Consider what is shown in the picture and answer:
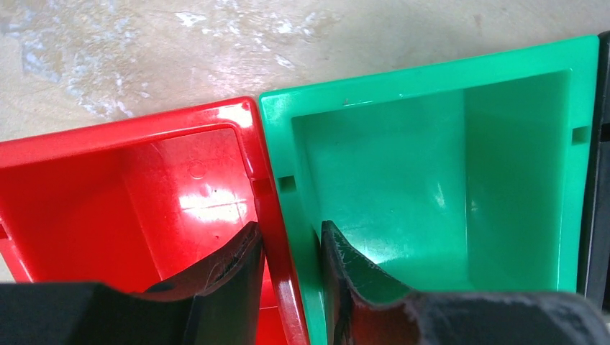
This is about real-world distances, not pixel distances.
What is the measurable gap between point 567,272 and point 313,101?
130 mm

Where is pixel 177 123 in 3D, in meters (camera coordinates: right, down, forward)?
(-0.050, -0.019, 0.116)

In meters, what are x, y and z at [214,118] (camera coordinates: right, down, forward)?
(-0.035, -0.021, 0.115)

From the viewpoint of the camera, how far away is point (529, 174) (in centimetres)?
14.0

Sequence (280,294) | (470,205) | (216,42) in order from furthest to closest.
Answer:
(470,205), (216,42), (280,294)

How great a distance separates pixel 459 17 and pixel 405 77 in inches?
3.84

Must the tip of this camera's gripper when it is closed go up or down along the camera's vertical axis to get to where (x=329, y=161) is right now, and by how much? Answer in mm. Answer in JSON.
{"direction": "up", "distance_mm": 34}

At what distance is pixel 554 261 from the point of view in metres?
0.132

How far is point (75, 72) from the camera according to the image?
0.182 meters

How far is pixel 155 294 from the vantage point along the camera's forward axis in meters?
0.032

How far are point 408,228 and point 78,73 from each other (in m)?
0.229

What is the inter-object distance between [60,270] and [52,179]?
0.044m

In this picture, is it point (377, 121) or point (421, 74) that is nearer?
point (421, 74)

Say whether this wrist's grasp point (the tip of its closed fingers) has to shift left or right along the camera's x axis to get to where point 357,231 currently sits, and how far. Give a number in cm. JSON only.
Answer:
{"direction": "right", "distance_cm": 4.1}

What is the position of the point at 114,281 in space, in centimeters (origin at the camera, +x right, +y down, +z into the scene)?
(-11.2, 6.1, 17.6)

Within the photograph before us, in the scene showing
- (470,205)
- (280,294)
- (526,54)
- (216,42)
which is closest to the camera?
(526,54)

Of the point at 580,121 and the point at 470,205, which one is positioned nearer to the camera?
the point at 580,121

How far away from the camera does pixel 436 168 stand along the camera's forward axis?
0.198 m

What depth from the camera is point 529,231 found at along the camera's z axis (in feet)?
0.481

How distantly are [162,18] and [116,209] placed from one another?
4.55 inches

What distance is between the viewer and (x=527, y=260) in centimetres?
15.0

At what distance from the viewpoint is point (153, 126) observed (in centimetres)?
11.6

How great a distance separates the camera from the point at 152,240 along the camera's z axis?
0.212 m

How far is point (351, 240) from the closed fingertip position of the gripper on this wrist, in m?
0.078

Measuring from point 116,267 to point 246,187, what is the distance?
0.088m

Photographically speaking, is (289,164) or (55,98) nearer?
(289,164)

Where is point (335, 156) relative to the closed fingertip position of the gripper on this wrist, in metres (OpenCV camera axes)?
(0.024, -0.037, 0.048)
